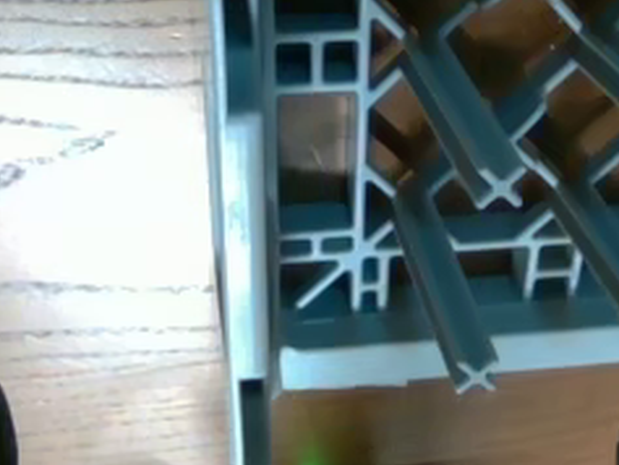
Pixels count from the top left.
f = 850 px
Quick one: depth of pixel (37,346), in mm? About 309 mm.
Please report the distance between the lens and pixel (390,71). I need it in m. About 0.246 m.
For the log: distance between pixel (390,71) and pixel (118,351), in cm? About 14.7 cm.
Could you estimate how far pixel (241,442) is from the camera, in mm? About 203 mm.
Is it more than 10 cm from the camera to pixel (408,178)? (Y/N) Y.
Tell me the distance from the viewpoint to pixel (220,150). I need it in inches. About 6.3 in.
